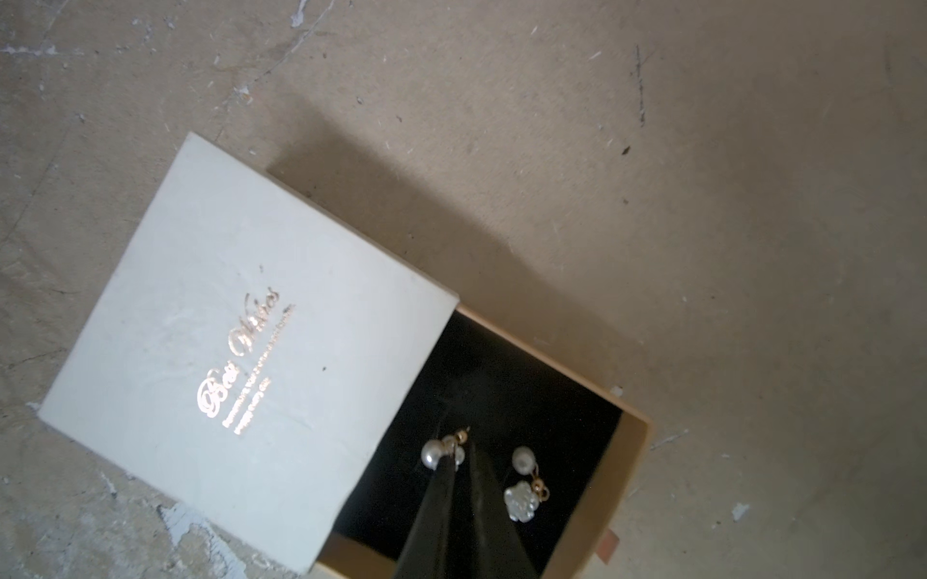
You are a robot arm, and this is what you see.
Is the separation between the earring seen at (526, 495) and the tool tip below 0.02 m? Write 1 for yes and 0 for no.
0
